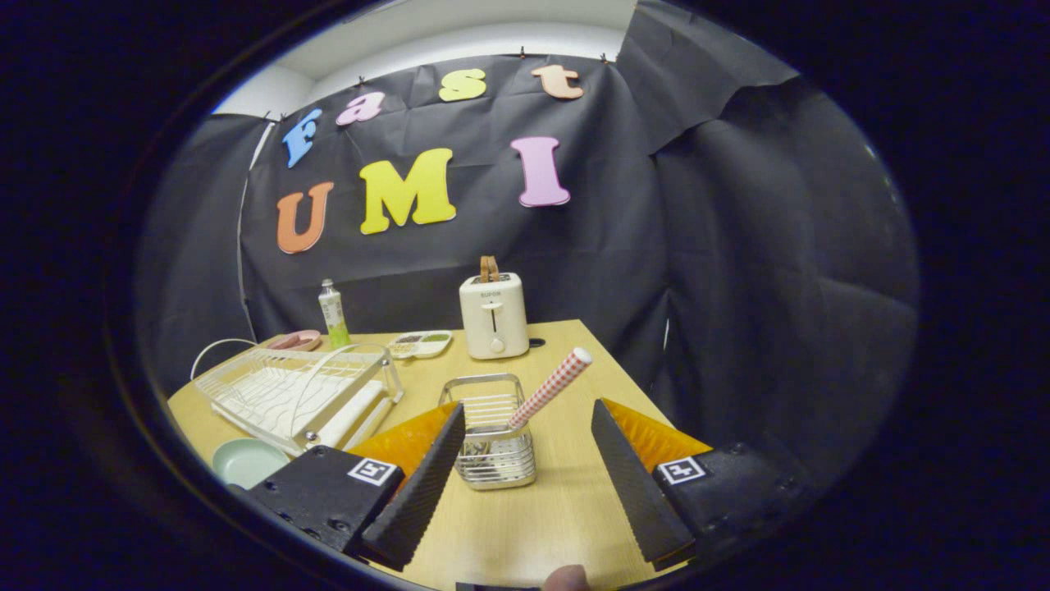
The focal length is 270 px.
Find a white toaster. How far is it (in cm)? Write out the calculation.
Position in the image: (490, 300)
Edges: (463, 320), (524, 312)
Size in pixels = √((524 - 463)² + (320 - 312)²) = 62 px
Actual size ≈ 11.2 cm
Depth = focal length × actual size / size in pixels = 270 × 11.2 / 62 = 48.8 cm
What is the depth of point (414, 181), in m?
0.71
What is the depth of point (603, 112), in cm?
67.8
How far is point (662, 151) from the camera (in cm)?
64.4
